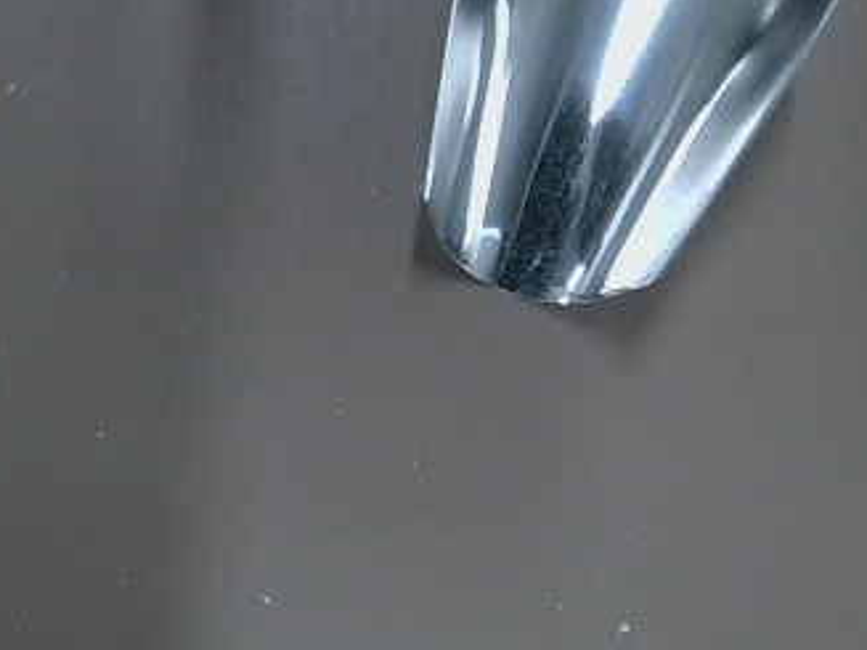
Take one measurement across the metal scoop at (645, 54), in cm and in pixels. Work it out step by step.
Real size ≈ 9.2 cm
Edges: (449, 20), (791, 80)
Apparent size = √((791 − 449)² + (80 − 20)²) = 347 px
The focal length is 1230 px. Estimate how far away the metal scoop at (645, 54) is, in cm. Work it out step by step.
Depth = focal length × real size / apparent size = 1230 × 9.2 / 347 = 32.6 cm
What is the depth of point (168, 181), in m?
0.357
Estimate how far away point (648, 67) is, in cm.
32.8
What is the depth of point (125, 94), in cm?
35.7
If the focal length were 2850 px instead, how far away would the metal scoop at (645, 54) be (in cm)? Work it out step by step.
Depth = focal length × real size / apparent size = 2850 × 9.2 / 347 = 75.6 cm
